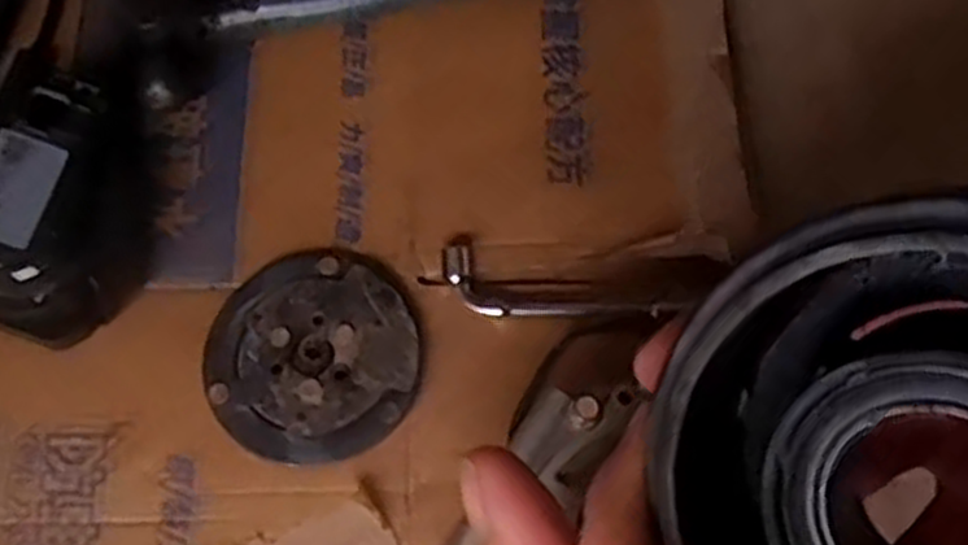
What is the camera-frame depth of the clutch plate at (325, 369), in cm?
48.2
